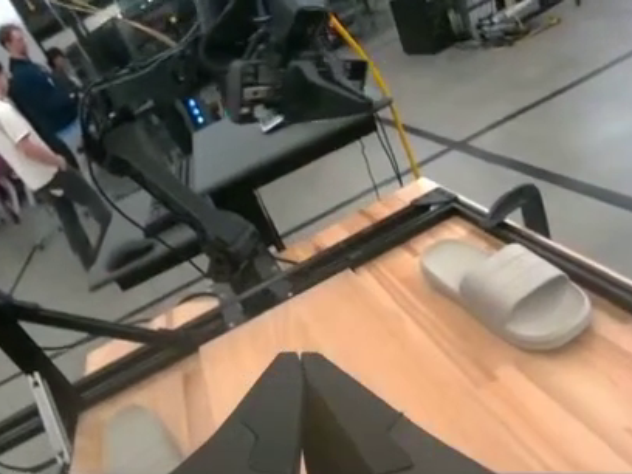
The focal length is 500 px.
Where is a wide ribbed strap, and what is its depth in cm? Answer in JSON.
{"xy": [501, 281], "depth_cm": 57.8}
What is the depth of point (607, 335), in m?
0.523
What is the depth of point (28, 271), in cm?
433.2
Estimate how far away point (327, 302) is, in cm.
53.5
